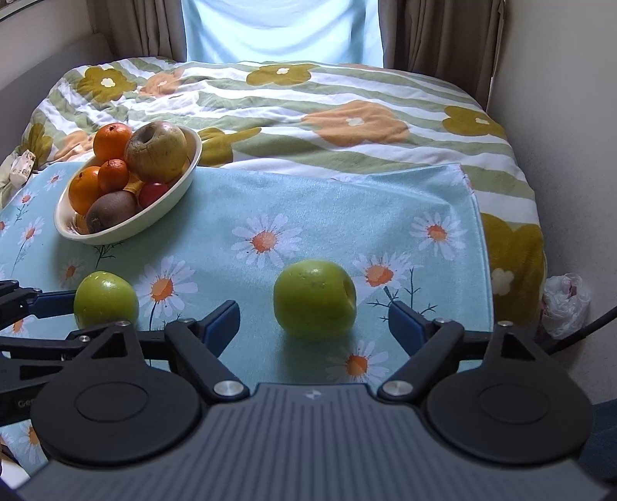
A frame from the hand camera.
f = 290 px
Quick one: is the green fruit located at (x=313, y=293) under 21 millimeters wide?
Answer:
No.
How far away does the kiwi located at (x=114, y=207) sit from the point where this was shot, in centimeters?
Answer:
The camera is 21.7 centimeters from the kiwi located at (x=114, y=207).
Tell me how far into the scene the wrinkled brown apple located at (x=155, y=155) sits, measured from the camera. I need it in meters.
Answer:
The wrinkled brown apple located at (x=155, y=155) sits about 0.247 meters away.
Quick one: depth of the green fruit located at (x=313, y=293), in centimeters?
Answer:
Depth: 15.9 centimeters.
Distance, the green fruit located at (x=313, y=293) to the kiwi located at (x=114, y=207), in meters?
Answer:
It comes to 0.199 meters.
